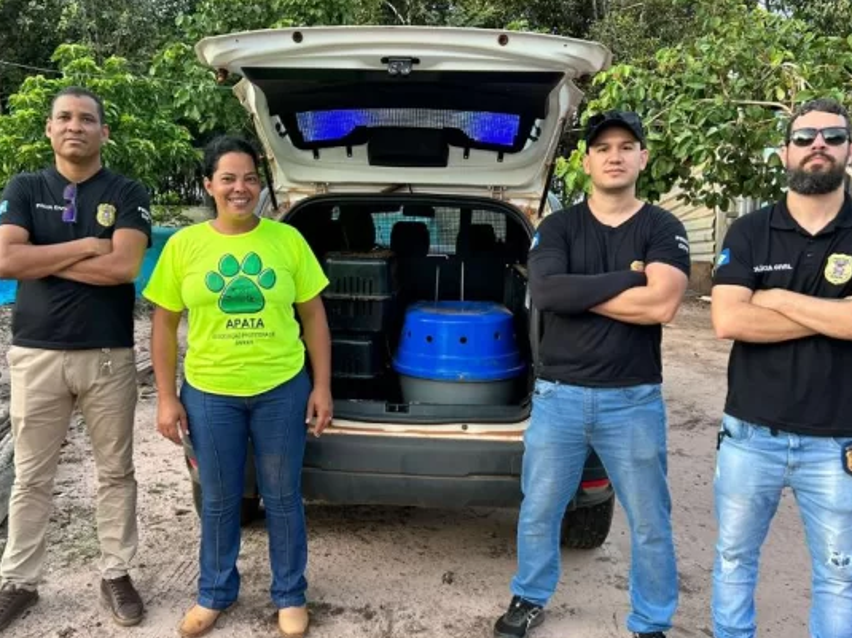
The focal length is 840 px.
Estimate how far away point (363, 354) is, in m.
3.932
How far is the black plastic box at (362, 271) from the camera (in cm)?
391.0
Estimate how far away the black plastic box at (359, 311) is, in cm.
393.4
